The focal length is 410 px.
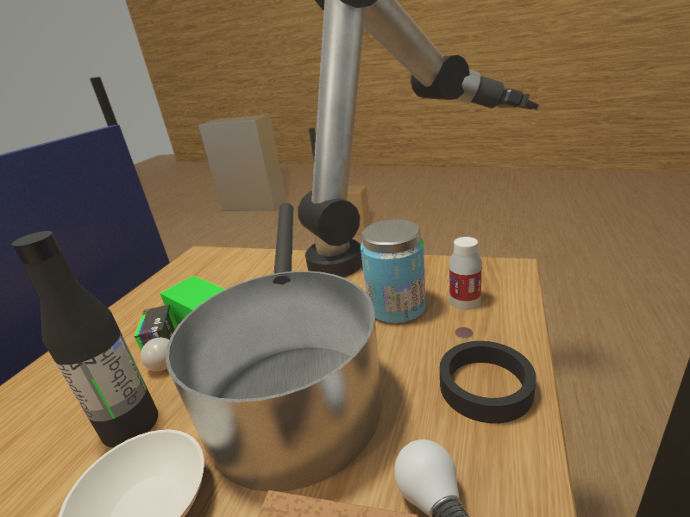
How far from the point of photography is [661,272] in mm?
1846

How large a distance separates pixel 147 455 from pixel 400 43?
65.5 cm

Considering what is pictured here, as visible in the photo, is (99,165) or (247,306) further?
(99,165)

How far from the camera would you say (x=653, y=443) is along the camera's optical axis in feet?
3.730

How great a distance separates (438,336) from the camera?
52.5 cm

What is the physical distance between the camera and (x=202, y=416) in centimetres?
33.9

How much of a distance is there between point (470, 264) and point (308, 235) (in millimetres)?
2225

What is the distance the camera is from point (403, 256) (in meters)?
0.507

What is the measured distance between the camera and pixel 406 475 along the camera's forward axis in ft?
1.051

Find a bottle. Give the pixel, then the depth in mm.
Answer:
[465,274], 541 mm

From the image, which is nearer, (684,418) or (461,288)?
(461,288)

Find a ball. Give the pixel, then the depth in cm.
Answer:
(154, 354), 50.9 cm

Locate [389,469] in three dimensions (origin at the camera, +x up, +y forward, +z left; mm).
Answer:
(-191, 371, -40)

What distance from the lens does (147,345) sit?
1.695ft

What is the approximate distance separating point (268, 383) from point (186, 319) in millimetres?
127

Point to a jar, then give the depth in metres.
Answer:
(394,270), 0.514 metres

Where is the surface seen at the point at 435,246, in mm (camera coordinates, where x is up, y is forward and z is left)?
(67, 2346, -517)

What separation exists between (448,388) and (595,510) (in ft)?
3.008

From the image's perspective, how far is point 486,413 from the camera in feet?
1.298
